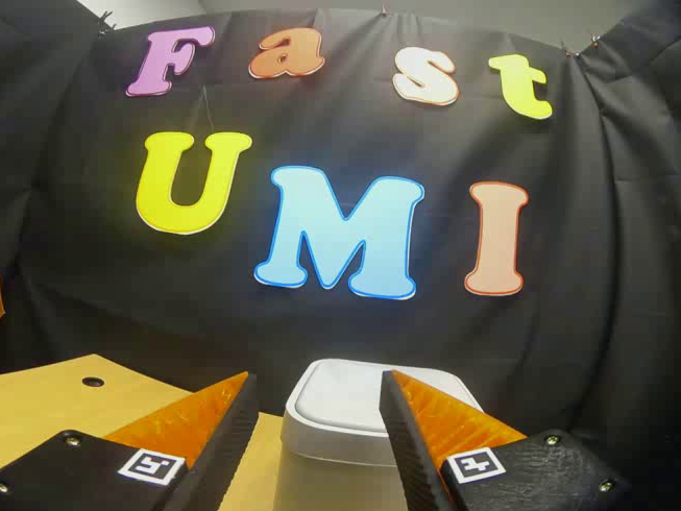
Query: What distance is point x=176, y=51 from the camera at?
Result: 71.3 centimetres.
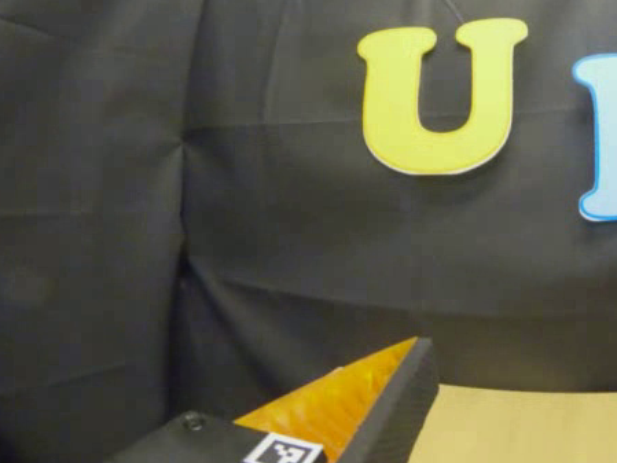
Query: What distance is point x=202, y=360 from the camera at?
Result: 108.0 centimetres.
